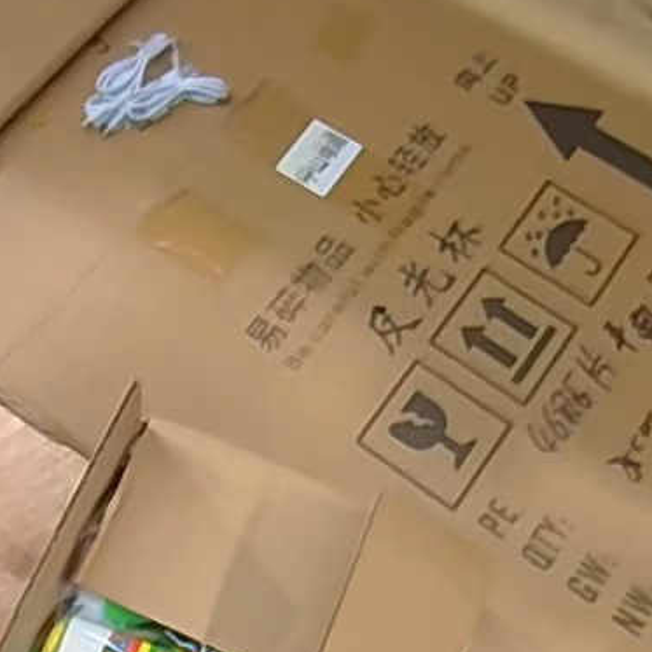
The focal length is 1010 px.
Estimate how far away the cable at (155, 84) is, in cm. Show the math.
Edges: (83, 127), (226, 84)
Real size ~ 10.2 cm
Apparent size = sqrt((226 - 83)**2 + (127 - 84)**2) = 149 px
Distance from the camera = focal length * real size / apparent size = 1010 * 10.2 / 149 = 69.1 cm
